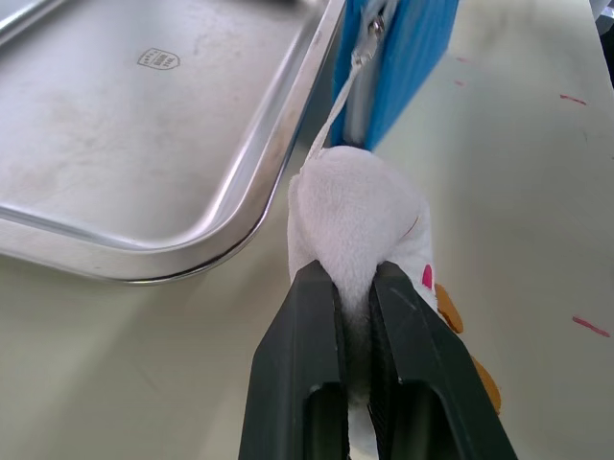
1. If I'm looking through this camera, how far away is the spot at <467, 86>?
10.7 inches.
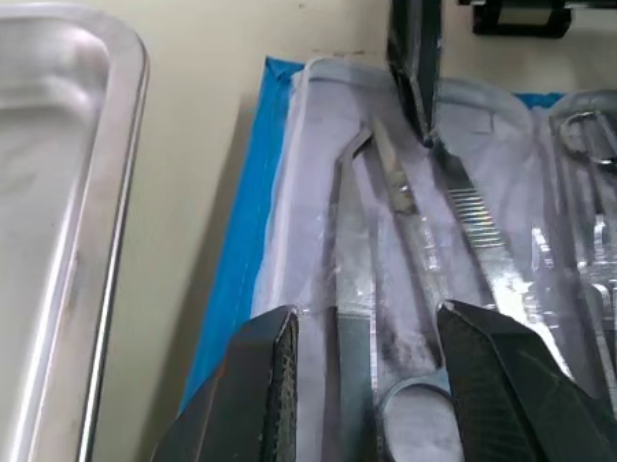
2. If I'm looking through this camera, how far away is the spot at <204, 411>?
2.6 inches.
